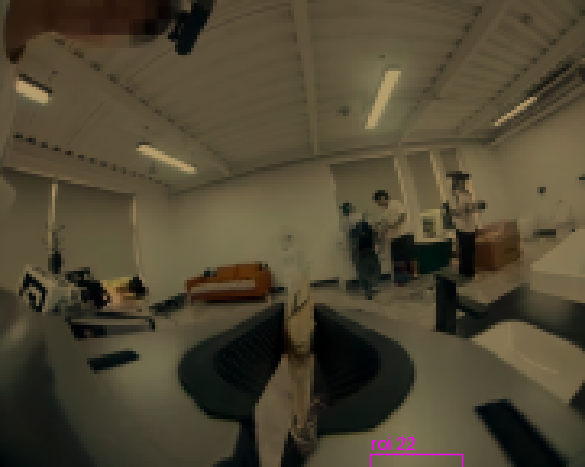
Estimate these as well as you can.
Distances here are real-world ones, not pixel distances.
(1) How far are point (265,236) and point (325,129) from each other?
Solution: 2.38 m
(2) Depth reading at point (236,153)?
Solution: 3.06 m
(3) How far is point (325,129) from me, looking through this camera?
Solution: 2.69 m
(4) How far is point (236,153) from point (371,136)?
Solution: 2.77 m
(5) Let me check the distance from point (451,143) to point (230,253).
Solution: 5.93 m
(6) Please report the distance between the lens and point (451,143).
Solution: 2.89 m
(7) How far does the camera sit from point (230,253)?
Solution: 3.66 m
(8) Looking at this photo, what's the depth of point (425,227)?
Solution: 3.27 m
